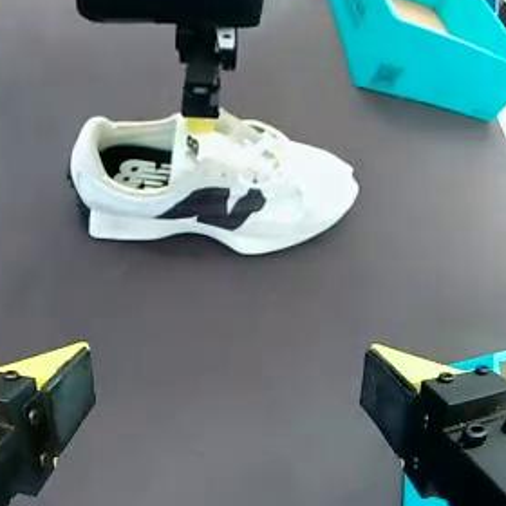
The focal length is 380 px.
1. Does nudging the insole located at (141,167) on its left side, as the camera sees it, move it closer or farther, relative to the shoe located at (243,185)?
closer
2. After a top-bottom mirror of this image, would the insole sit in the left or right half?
left
